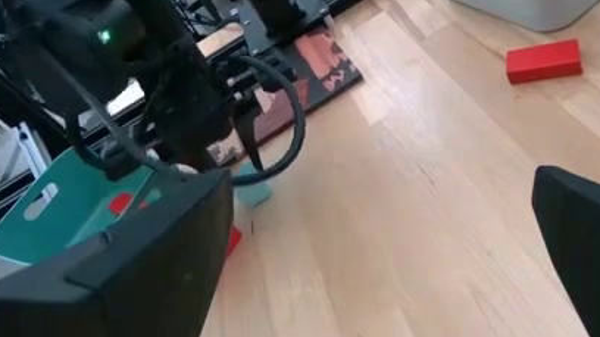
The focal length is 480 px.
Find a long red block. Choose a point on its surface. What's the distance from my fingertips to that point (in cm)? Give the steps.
Where the fingertips would meet: at (390, 185), depth ≈ 10.9 cm
Long red block: at (543, 62), depth ≈ 41.1 cm
Ahead = object depth − fingertip depth = 41.1 − 10.9 = 30.2 cm
Right of the fingertips ≈ 16.2 cm
Down from the fingertips ≈ -5.5 cm
Total distance = √(ahead² + right² + down²) = √(30.2² + 16.2² + (-5.5)²) = 34.7 cm
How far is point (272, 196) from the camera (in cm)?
46.6
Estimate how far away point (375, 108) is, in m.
0.492
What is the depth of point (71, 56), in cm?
29.0
